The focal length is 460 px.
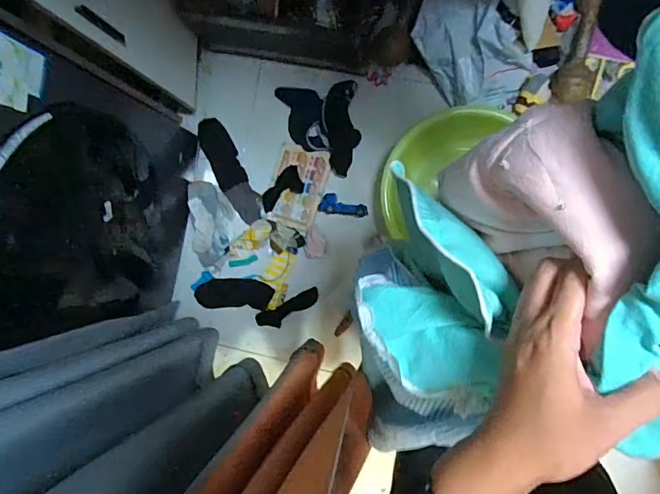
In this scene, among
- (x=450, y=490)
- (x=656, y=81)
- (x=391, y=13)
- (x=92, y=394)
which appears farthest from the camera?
(x=391, y=13)

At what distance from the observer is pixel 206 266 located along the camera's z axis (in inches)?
50.84

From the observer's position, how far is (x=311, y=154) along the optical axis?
4.139 ft

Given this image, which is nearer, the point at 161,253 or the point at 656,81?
the point at 656,81

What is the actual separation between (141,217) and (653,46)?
3.747 feet

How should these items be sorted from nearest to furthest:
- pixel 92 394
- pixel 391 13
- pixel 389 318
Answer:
pixel 389 318 → pixel 92 394 → pixel 391 13

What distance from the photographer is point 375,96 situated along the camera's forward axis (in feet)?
4.14

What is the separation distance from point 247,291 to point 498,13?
0.92 metres

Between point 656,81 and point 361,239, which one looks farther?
point 361,239

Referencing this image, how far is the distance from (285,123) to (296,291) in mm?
465

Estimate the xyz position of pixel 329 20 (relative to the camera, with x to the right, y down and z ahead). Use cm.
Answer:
(-0.1, -57.4, 117.4)

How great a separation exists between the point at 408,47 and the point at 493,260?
1004 millimetres

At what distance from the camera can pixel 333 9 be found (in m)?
1.16

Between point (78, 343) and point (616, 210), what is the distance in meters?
0.91

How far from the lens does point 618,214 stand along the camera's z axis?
0.904 ft

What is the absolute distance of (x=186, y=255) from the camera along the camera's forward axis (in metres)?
1.28

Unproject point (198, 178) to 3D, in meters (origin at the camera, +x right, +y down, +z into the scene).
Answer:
(-0.359, -0.189, 1.272)

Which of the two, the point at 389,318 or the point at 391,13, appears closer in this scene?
the point at 389,318

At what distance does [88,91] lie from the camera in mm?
1015

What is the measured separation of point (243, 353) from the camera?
4.227 feet

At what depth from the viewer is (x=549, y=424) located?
0.27 m

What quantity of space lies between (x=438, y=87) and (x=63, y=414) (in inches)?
43.41

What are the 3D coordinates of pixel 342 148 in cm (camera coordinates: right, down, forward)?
(3.4, -26.9, 127.0)
